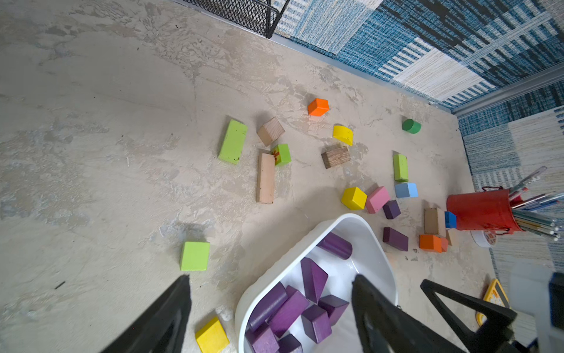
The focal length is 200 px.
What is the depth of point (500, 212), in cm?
43.4
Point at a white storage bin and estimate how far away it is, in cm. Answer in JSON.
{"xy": [369, 262], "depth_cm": 33.1}
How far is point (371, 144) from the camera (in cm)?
45.0
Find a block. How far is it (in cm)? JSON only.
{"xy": [233, 141], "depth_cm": 29.7}
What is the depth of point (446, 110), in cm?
69.2
